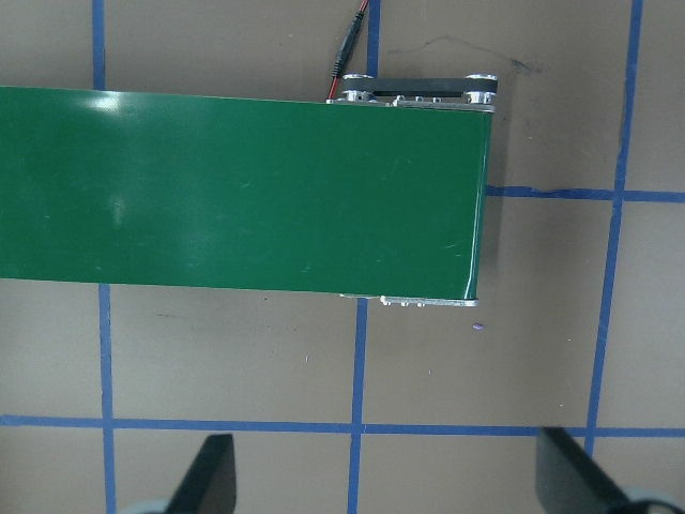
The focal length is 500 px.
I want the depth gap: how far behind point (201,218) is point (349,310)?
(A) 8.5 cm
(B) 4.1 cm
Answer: (A) 8.5 cm
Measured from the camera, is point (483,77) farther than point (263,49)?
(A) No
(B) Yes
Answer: (A) No
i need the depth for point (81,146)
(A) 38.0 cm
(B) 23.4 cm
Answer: (A) 38.0 cm
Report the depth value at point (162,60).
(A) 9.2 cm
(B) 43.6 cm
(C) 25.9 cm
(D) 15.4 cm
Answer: (B) 43.6 cm
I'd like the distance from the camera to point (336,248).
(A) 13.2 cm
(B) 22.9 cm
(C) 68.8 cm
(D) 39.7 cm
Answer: (D) 39.7 cm
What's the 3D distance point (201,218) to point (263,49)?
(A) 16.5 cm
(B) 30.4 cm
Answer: (A) 16.5 cm
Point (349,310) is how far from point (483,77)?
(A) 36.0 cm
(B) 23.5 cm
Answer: (B) 23.5 cm
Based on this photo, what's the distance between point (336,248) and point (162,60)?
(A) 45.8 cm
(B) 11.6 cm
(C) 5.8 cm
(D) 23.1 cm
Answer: (D) 23.1 cm
